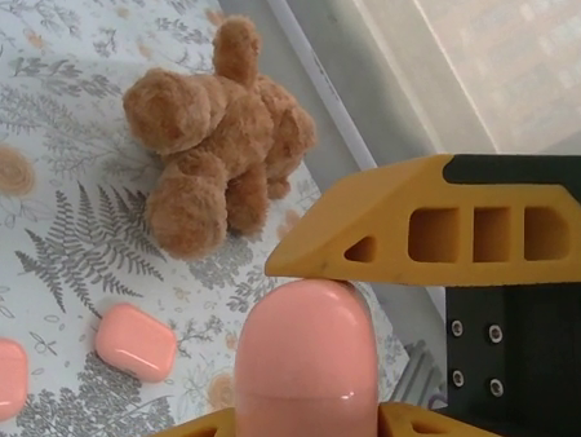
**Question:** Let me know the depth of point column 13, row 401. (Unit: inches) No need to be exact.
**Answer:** around 10 in

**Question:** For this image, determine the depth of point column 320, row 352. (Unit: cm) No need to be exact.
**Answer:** around 7 cm

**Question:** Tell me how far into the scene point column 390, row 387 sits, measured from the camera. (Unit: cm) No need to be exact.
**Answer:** around 66 cm

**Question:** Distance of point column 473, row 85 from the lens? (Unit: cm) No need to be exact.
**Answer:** around 76 cm

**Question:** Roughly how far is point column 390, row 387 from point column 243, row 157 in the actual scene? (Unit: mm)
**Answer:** around 372 mm

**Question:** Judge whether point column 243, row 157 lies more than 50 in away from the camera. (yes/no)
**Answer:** no

